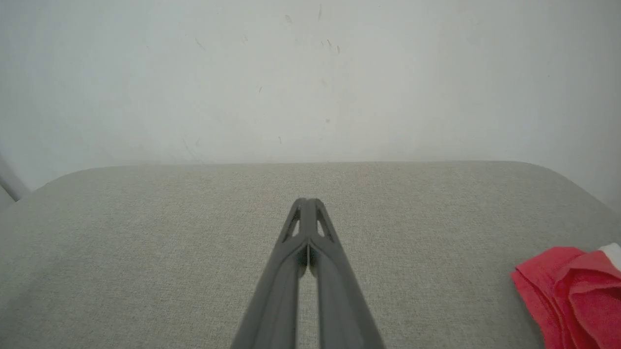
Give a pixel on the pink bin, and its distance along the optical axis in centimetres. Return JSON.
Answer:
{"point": null, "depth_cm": null}
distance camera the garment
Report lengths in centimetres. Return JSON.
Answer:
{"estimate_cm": 17.9}
